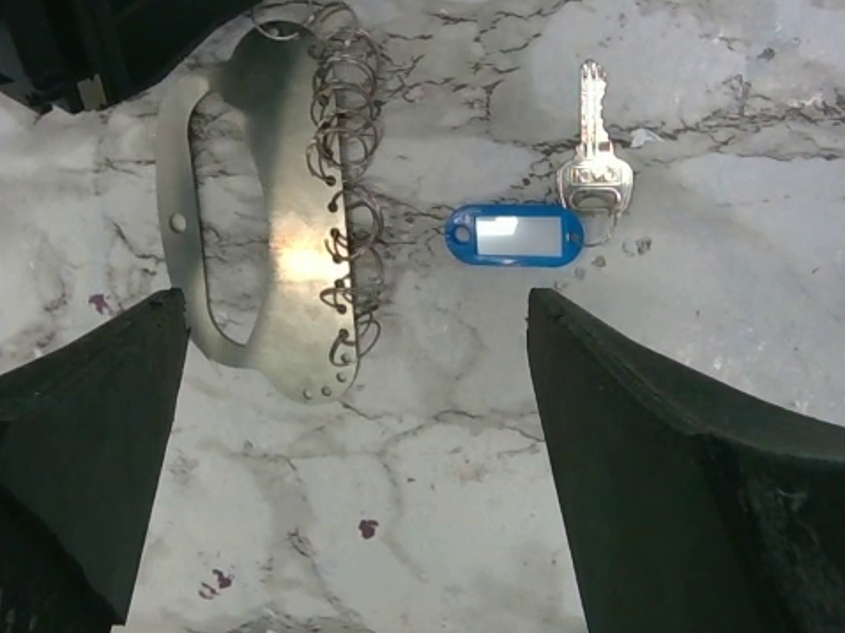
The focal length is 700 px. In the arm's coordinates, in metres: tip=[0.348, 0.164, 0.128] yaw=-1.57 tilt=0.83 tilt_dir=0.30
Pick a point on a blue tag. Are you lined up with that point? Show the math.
Blue tag: pixel (487, 234)
Where the gripper would land if lowered vertically: (459, 243)
Gap right in the image ≈ 0.011 m
Gap up in the image ≈ 0.004 m
Image right, in the arm's axes = (cos(yaw), sin(yaw)) = (cos(-1.57), sin(-1.57)) = (0.001, -1.000)
Image up, in the arm's axes = (-sin(yaw), cos(yaw)) = (1.000, 0.001)
Move = gap right · image right + gap up · image up = 0.011 · (0.001, -1.000) + 0.004 · (1.000, 0.001) = (0.004, -0.011) m
Goal = tip + move = (0.348, 0.164) + (0.004, -0.011) = (0.352, 0.153) m
Distance to move = √(0.004² + (-0.011)²) = 0.012 m
Lined up (within 0.02 m)? 0.012 < 0.02, so yes
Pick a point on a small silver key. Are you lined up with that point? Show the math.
Small silver key: pixel (596, 181)
Where the gripper would land if lowered vertically: (459, 243)
Gap right in the image ≈ 0.048 m
Gap up in the image ≈ 0.022 m
Image right, in the arm's axes = (cos(yaw), sin(yaw)) = (cos(-1.57), sin(-1.57)) = (0.001, -1.000)
Image up, in the arm's axes = (-sin(yaw), cos(yaw)) = (1.000, 0.001)
Move = gap right · image right + gap up · image up = 0.048 · (0.001, -1.000) + 0.022 · (1.000, 0.001) = (0.022, -0.048) m
Goal = tip + move = (0.348, 0.164) + (0.022, -0.048) = (0.370, 0.116) m
Distance to move = √(0.022² + (-0.048)²) = 0.053 m
Lined up (within 0.02 m)? 0.053 ≥ 0.02, so no
